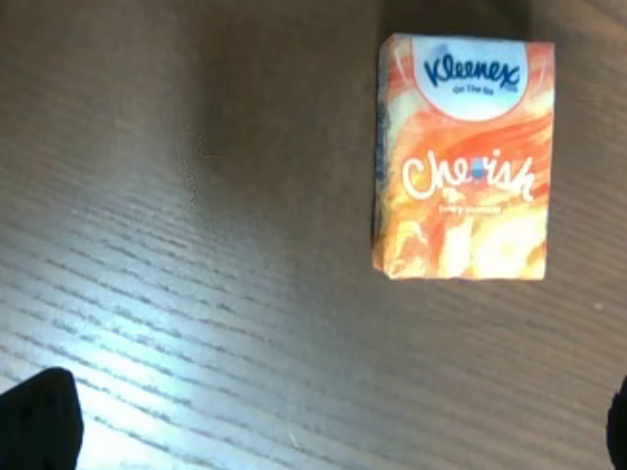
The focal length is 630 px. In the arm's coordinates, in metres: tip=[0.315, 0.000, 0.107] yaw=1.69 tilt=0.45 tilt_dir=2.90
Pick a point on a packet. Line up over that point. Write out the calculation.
Packet: at (464, 87)
Spot straight below the gripper: (279, 273)
Gap right in the image ≈ 0.054 m
Gap up in the image ≈ 0.060 m
Image right, in the arm's axes = (cos(yaw), sin(yaw)) = (cos(1.69), sin(1.69)) = (-0.119, 0.993)
Image up, in the arm's axes = (-sin(yaw), cos(yaw)) = (-0.993, -0.119)
Move = gap right * image right + gap up * image up = 0.054 * (-0.119, 0.993) + 0.060 * (-0.993, -0.119) = (-0.066, 0.046) m
Target = tip + move = (0.315, 0.000) + (-0.066, 0.046) = (0.249, 0.046) m
Distance to move = sqrt((-0.066)^2 + 0.046^2) = 0.080 m
Already lined up (within 0.02 m)? 0.080 >= 0.02, so no
